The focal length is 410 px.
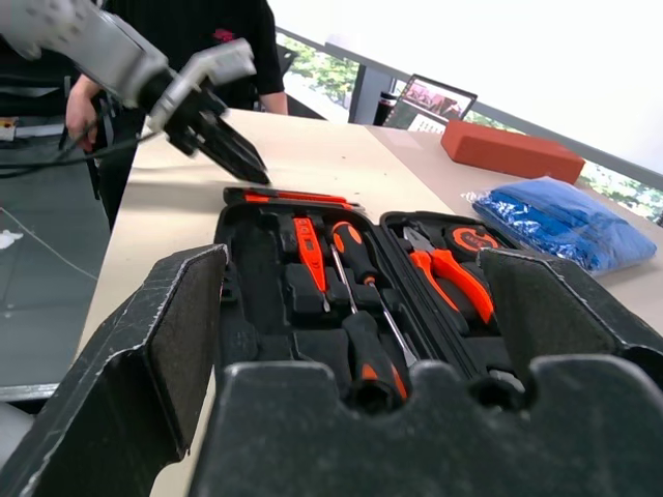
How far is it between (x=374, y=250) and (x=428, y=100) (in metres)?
0.826

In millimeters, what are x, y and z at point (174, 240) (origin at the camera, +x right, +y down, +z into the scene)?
(-131, -6, 354)

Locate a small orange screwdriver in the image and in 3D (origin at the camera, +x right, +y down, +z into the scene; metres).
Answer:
(309, 243), at (-0.014, -0.003, 0.350)

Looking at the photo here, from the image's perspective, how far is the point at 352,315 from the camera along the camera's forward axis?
0.922 feet

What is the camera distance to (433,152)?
2.467 feet

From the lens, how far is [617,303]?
6.6 cm

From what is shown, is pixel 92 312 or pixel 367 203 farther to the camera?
pixel 367 203

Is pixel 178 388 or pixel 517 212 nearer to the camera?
pixel 178 388

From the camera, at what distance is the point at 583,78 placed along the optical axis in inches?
33.09

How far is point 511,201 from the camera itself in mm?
493

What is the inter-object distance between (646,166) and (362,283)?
0.725 m

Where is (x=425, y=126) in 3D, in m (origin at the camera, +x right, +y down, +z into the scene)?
(0.265, -0.324, 1.094)

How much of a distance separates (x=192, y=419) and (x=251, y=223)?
1.028ft

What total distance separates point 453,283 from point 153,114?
30.4 centimetres

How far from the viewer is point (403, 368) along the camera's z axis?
0.847ft

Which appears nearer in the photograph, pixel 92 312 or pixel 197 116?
pixel 92 312

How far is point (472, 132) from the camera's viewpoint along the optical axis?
27.82 inches

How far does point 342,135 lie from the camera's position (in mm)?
737
